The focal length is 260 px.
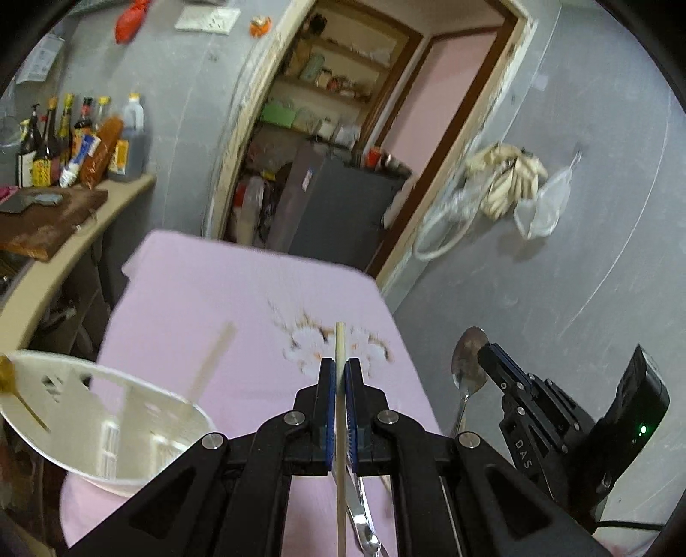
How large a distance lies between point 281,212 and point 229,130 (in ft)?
3.004

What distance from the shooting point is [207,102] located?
1.658 ft

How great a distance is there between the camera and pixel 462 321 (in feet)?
2.809

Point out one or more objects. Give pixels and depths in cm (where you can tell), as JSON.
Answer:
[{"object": "dark cabinet", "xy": [343, 206], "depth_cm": 122.0}, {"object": "pink-clothed table", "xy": [215, 300], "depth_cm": 37.3}, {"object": "pale wooden chopstick", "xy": [340, 420]}, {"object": "white slotted utensil holder", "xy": [107, 411]}, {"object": "wooden cutting board", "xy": [47, 223]}, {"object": "kitchen counter", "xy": [107, 216]}]

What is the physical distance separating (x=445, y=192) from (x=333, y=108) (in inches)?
55.98

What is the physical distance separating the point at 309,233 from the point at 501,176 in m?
0.907

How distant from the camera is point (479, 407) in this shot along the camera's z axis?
2.347 ft

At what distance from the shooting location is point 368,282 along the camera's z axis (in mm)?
589

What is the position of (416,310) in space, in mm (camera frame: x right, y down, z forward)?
(329, 51, 1093)

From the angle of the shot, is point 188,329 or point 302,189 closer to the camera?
point 188,329

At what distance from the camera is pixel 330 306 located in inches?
19.01

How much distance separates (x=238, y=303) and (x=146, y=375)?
0.612 ft

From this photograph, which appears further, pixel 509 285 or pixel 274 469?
pixel 509 285

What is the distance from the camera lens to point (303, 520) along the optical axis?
7.70 inches

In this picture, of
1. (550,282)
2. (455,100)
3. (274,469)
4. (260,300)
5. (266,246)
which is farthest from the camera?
(266,246)

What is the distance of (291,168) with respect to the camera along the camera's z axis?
4.759 feet

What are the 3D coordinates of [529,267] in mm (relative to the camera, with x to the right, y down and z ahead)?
(571, -94, 639)

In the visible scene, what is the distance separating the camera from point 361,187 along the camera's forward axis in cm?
117.9
